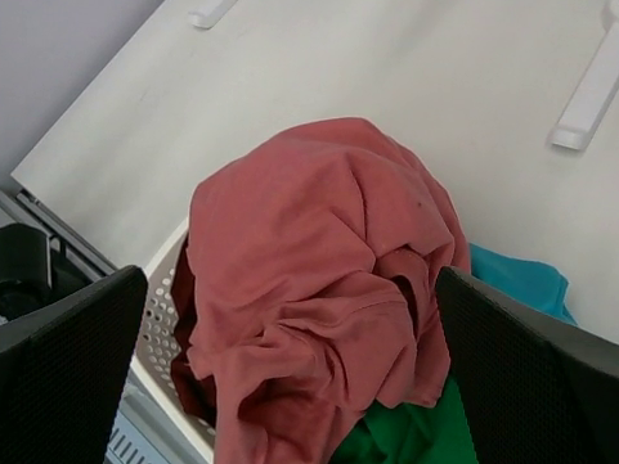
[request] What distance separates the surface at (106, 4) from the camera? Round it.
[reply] Around 78 centimeters
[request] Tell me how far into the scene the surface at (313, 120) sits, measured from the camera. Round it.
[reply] Around 61 centimeters
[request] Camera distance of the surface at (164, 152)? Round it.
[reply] Around 67 centimeters
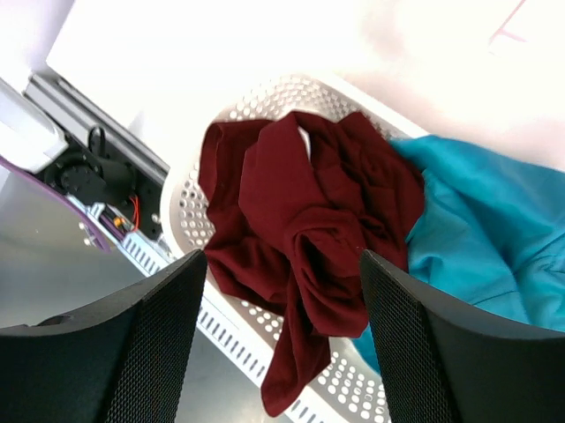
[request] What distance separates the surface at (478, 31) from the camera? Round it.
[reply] Around 35 centimeters
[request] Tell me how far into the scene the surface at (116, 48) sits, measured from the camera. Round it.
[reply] Around 54 centimeters
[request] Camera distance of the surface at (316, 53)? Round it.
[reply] Around 41 centimeters
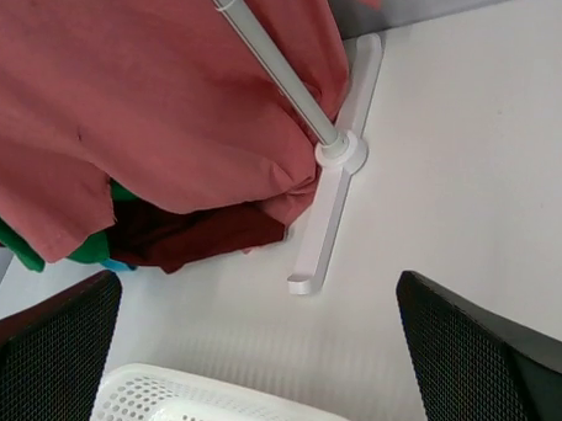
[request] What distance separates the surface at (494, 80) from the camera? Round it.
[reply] Around 55 centimeters
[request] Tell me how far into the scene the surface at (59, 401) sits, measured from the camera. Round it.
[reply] Around 10 centimeters
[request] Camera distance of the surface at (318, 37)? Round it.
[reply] Around 58 centimeters
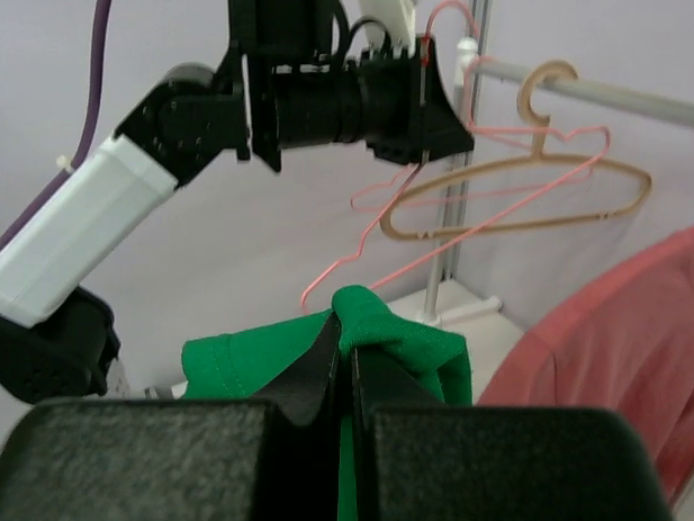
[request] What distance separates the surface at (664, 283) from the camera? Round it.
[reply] Around 43 centimeters
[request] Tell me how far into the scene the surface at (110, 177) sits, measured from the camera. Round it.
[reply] Around 31 centimeters
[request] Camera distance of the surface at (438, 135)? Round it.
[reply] Around 39 centimeters
